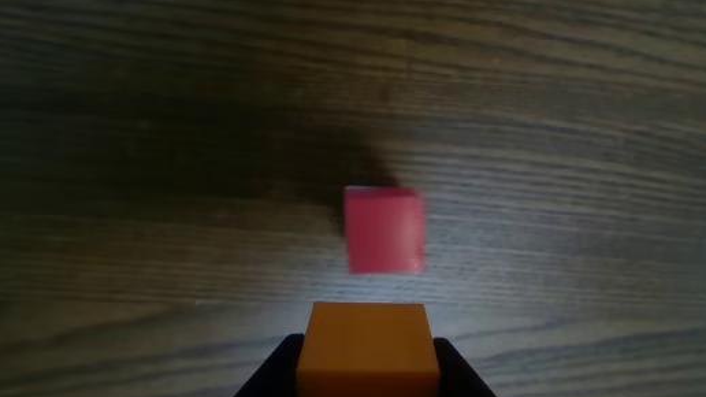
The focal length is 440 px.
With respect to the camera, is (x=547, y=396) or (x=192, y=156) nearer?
(x=192, y=156)

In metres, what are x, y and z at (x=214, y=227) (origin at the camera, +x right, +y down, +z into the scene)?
(-0.060, 0.013, 0.194)

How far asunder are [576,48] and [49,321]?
261 mm

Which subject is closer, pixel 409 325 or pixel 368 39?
pixel 409 325

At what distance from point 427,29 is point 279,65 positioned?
0.06 metres

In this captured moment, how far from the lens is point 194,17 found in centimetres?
18.1

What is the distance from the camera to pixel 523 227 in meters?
0.20

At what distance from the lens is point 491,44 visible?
190 mm

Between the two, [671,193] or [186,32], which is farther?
[671,193]

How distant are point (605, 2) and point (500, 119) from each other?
0.224 feet

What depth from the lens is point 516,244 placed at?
20.3cm

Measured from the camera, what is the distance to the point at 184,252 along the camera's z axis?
194 millimetres

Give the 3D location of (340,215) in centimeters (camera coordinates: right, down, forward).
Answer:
(-0.6, 0.8, 19.6)

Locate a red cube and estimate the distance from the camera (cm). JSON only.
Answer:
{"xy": [383, 230], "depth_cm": 15.3}

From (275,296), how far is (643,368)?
185mm

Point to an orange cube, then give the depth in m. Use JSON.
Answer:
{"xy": [368, 347], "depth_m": 0.087}

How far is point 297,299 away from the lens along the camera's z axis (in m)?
0.20

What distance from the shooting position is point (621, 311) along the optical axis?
0.21m

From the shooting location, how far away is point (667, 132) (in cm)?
20.0
